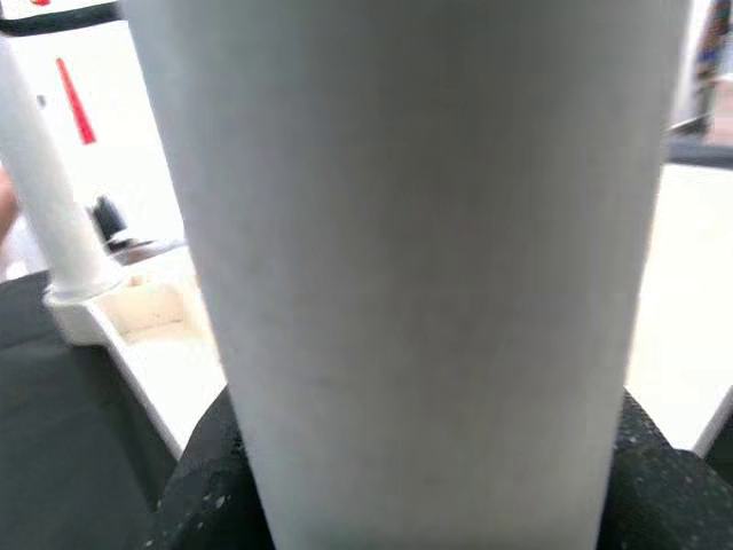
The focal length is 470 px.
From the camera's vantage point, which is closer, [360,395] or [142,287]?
[360,395]

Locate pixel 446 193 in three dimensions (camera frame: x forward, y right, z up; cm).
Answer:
(4.0, 0.7, 0.7)

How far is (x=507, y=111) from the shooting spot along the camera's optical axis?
38 millimetres

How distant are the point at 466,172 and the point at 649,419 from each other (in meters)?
0.054

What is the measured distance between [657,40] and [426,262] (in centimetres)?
2.7

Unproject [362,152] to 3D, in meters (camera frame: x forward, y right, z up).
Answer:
(0.040, 0.000, 0.010)

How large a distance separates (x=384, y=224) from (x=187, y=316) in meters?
0.336

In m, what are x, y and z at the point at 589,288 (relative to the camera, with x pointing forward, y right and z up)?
(0.046, 0.022, -0.002)

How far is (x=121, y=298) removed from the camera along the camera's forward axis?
34.6 centimetres

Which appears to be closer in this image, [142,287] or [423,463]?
[423,463]

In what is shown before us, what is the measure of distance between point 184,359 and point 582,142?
0.304 metres

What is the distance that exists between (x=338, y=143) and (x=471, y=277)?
17 millimetres

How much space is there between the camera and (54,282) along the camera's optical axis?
1.130 feet

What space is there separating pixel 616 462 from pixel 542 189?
0.044m

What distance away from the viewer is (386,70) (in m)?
0.036

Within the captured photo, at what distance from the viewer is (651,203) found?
4.7 centimetres

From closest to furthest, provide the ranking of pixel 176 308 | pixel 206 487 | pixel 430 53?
pixel 430 53, pixel 206 487, pixel 176 308

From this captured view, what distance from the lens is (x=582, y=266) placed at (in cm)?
4.5

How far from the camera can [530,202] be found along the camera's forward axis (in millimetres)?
41

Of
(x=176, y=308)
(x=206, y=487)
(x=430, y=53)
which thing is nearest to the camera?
(x=430, y=53)

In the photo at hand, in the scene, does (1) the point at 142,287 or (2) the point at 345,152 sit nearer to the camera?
(2) the point at 345,152

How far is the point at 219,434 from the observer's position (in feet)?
0.217

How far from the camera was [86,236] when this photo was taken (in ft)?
1.200
